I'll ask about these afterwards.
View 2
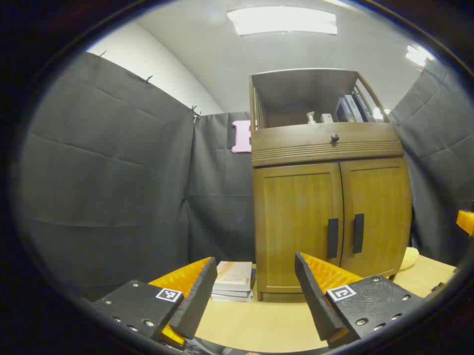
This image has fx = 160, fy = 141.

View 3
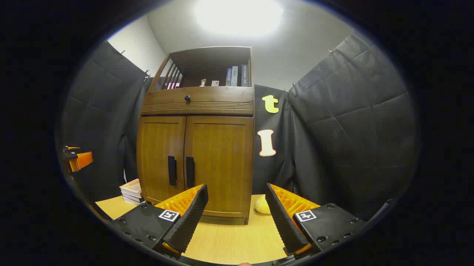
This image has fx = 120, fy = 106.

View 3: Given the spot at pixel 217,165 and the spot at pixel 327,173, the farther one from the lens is the spot at pixel 327,173.
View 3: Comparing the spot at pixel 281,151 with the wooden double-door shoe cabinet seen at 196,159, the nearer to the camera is the wooden double-door shoe cabinet seen at 196,159.
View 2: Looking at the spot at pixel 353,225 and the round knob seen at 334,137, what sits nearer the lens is the spot at pixel 353,225.
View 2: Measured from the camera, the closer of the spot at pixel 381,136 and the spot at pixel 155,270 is the spot at pixel 381,136.
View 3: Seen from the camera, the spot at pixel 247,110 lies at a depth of 0.48 m.
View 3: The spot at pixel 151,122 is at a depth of 0.45 m.
